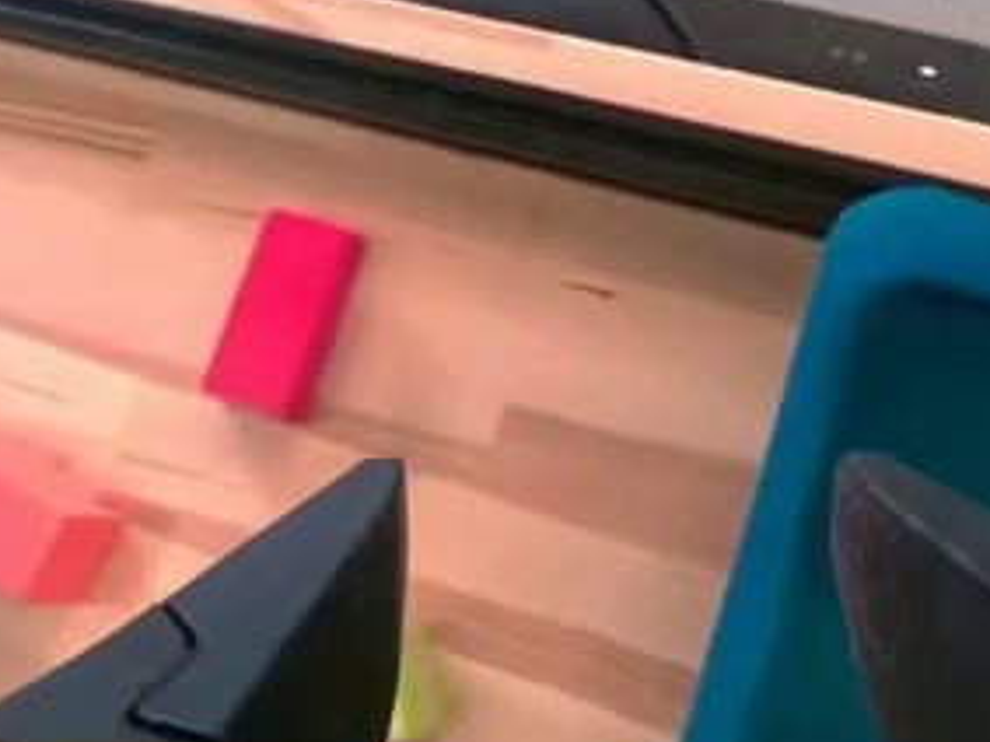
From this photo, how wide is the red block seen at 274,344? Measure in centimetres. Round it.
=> 3
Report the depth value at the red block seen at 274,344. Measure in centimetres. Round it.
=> 34
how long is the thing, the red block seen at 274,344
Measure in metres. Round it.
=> 0.06
